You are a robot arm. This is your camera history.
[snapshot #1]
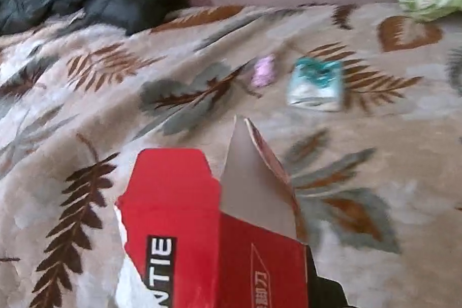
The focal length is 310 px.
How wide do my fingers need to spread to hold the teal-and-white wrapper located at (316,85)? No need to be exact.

6 centimetres

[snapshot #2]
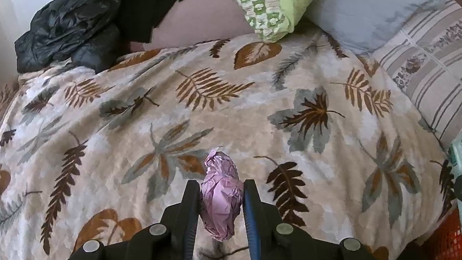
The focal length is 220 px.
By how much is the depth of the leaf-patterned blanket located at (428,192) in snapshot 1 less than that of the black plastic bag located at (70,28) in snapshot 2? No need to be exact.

26 centimetres

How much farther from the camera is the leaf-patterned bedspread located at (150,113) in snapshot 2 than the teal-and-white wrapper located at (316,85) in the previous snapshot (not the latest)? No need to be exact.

11 centimetres

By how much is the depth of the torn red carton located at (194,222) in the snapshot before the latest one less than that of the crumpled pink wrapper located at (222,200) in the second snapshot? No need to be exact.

3 centimetres

